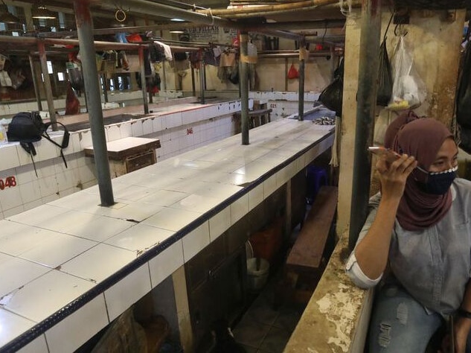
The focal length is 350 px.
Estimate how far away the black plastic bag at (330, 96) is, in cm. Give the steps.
Edge pixels: (338, 76), (336, 115)
True size ~ 35.8 cm
Apparent size = sqrt((338 - 336)**2 + (115 - 76)**2) = 39 px
Depth = focal length * true size / apparent size = 350 * 35.8 / 39 = 321.3 cm
